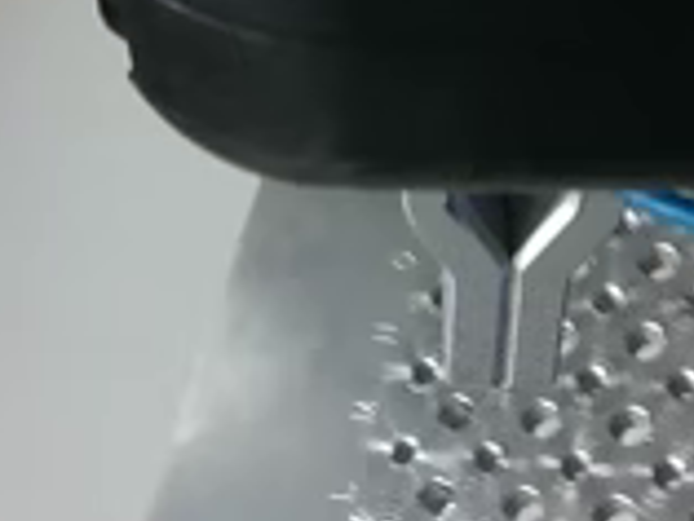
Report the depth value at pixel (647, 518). It's 0.27 metres away.
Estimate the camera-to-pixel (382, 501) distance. Close to 0.30 metres.
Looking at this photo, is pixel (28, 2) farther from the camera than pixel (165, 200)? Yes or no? yes
